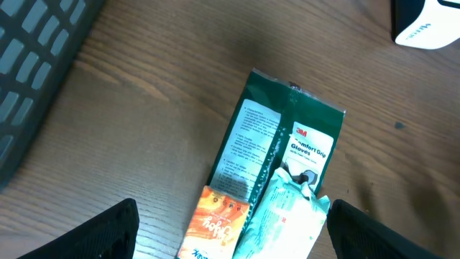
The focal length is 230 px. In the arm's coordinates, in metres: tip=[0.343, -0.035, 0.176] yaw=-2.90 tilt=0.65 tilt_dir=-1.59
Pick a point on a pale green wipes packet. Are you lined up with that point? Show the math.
Pale green wipes packet: at (288, 220)
Spot straight below the gripper: (199, 184)
Offset right in the image ≈ 0.093 m
Offset up in the image ≈ -0.035 m
Image right, in the arm's axes = (cos(yaw), sin(yaw)) = (cos(-2.90), sin(-2.90)) = (-0.971, -0.239)
Image up, in the arm's axes = (-sin(yaw), cos(yaw)) = (0.239, -0.971)
Move = offset right × image right + offset up × image up = 0.093 × (-0.971, -0.239) + (-0.035) × (0.239, -0.971) = (-0.099, 0.012) m
Target = tip + move = (0.343, -0.035) + (-0.099, 0.012) = (0.244, -0.023) m
Distance to move = √((-0.099)² + 0.012²) = 0.100 m
Lined up (within 0.02 m)? 0.100 ≥ 0.02, so no
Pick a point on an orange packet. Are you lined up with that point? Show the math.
Orange packet: at (221, 211)
Spot straight below the gripper: (199, 184)
Offset right in the image ≈ 0.020 m
Offset up in the image ≈ -0.024 m
Image right, in the arm's axes = (cos(yaw), sin(yaw)) = (cos(-2.90), sin(-2.90)) = (-0.971, -0.239)
Image up, in the arm's axes = (-sin(yaw), cos(yaw)) = (0.239, -0.971)
Move = offset right × image right + offset up × image up = 0.020 × (-0.971, -0.239) + (-0.024) × (0.239, -0.971) = (-0.025, 0.019) m
Target = tip + move = (0.343, -0.035) + (-0.025, 0.019) = (0.318, -0.016) m
Distance to move = √((-0.025)² + 0.019²) = 0.031 m
Lined up (within 0.02 m)? 0.031 ≥ 0.02, so no
